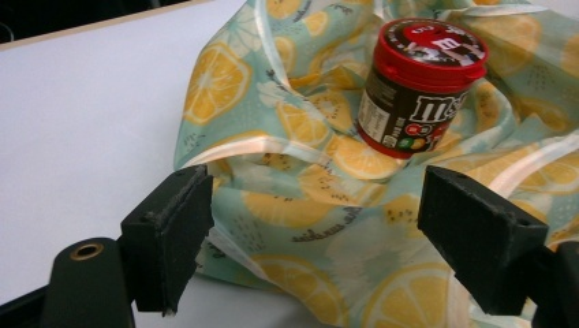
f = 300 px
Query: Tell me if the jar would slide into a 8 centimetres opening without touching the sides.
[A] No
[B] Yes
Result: B
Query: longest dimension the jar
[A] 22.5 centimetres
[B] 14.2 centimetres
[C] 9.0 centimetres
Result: C
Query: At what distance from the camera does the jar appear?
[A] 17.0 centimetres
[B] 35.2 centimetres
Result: A
